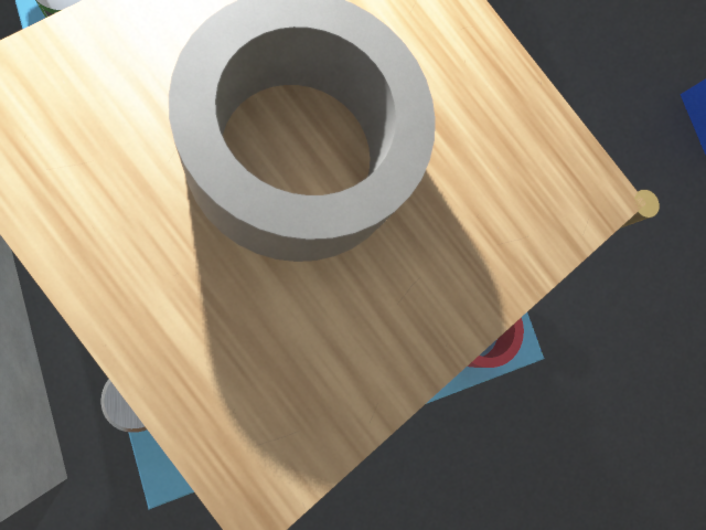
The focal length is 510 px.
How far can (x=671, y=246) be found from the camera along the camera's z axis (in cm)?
176.9

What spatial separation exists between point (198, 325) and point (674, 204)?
199.7 centimetres

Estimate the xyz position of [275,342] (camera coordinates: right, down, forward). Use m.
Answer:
(-0.037, 0.037, 0.241)

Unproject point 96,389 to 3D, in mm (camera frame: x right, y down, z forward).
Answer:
(-666, 322, 1323)

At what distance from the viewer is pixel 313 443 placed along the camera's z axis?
0.24 m

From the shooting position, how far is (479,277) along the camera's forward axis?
10.55 inches

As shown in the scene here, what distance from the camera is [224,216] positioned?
211mm

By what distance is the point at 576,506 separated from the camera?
1.53 m

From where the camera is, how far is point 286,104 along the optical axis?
0.26 meters

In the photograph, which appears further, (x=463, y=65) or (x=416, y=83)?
(x=463, y=65)

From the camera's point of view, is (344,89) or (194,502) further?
(194,502)

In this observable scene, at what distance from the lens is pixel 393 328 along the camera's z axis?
0.25m

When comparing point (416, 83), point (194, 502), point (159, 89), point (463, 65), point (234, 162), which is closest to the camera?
point (234, 162)

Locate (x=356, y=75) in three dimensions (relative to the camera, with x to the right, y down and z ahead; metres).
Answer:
(0.002, -0.090, 0.242)

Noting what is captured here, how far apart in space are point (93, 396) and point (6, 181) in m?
1.26

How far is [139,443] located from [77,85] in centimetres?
48.2

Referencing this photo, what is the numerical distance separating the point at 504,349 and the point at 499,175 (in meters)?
0.45

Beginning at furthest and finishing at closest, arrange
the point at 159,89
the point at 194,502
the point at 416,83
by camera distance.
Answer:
the point at 194,502, the point at 159,89, the point at 416,83

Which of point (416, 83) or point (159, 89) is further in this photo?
point (159, 89)

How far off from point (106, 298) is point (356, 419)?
12.7 cm

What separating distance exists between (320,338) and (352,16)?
148 mm

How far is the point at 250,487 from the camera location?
22.7 centimetres

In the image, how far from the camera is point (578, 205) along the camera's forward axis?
11.36 inches
